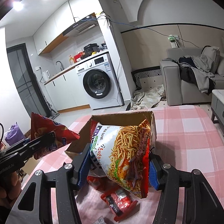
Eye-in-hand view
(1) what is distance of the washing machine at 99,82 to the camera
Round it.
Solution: The washing machine at 99,82 appears at a camera distance of 2.00 m.
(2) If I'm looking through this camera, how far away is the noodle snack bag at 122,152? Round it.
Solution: As far as I can tell, the noodle snack bag at 122,152 is 0.09 m from the camera.
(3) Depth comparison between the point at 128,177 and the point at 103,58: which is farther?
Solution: Of the point at 128,177 and the point at 103,58, the one farther from the camera is the point at 103,58.
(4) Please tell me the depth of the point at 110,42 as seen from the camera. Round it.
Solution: Along the camera's viewing axis, the point at 110,42 is 1.59 m out.
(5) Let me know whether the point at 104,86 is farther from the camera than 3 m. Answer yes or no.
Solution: No
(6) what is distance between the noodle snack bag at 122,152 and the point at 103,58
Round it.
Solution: The direct distance between the noodle snack bag at 122,152 and the point at 103,58 works out to 1.83 m.
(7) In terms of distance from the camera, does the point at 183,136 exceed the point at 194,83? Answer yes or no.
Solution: No
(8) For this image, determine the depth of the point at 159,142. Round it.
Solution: Seen from the camera, the point at 159,142 lies at a depth of 0.33 m.
